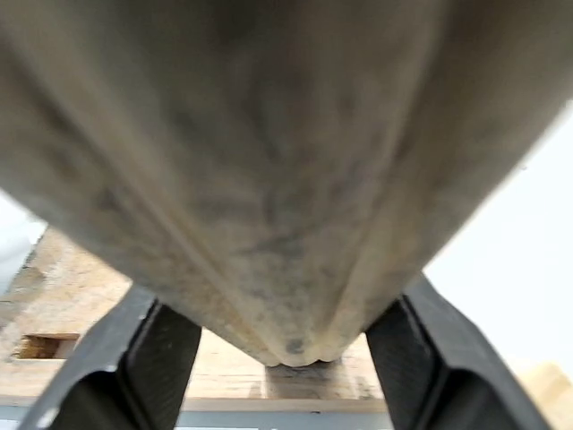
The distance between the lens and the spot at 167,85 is 2.8 cm.
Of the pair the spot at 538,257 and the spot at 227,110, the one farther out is the spot at 538,257.
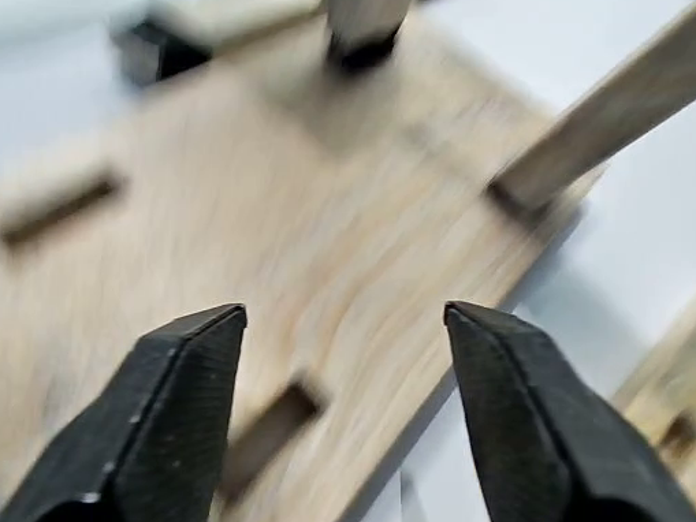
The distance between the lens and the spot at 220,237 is 14.2 cm.
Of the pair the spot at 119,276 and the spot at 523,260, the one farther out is the spot at 523,260.
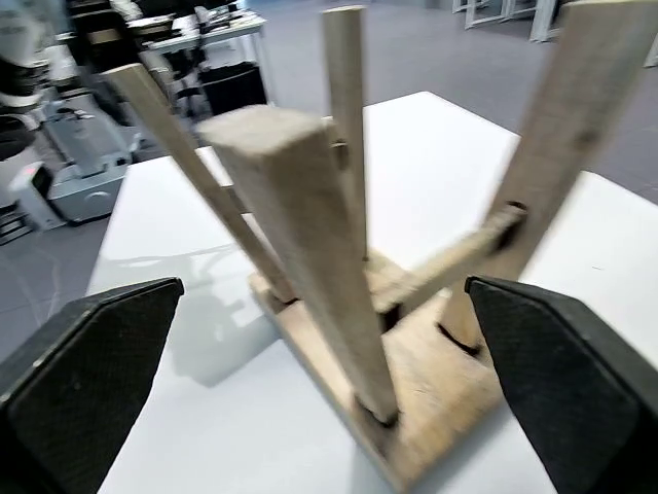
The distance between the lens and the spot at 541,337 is 6.6 cm.
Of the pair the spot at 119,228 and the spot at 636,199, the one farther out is the spot at 119,228.
